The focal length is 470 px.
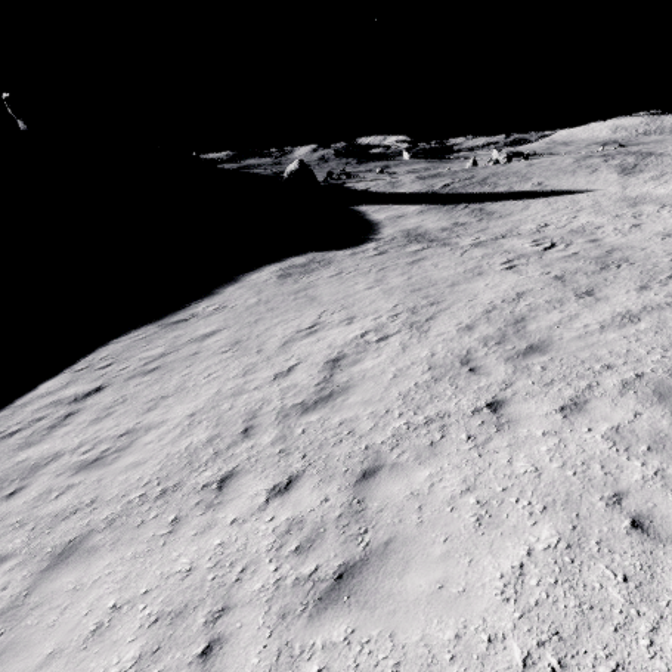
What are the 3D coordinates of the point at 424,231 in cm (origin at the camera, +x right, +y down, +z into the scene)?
(533, -638, 2823)

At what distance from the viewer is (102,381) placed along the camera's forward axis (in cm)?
1247

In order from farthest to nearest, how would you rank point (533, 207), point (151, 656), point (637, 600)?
point (533, 207), point (151, 656), point (637, 600)

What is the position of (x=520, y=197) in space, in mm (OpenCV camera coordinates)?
(13444, -10181, 33993)

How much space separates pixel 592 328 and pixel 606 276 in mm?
3959

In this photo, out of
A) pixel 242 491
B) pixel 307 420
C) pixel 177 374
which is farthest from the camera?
pixel 177 374

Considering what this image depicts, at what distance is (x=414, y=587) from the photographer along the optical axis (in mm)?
4594

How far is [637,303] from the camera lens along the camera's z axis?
9916 millimetres

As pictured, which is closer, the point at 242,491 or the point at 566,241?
the point at 242,491

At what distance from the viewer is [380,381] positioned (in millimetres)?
8977

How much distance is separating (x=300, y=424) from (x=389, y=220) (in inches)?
1140

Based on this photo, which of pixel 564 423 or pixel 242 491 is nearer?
pixel 564 423

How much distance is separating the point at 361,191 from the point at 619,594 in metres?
48.6

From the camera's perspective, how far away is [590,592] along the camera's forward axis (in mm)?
4065

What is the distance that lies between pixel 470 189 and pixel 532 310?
32.8 meters

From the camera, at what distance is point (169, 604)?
5.18m

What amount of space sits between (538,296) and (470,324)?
2.35 meters

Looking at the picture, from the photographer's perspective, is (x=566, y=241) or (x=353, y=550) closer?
(x=353, y=550)

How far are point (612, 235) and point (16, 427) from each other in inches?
787

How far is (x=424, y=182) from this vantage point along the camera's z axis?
48.0 m

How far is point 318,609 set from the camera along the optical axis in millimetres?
4658

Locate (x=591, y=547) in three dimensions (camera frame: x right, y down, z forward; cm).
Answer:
(234, 192, 446)

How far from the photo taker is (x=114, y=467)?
328 inches
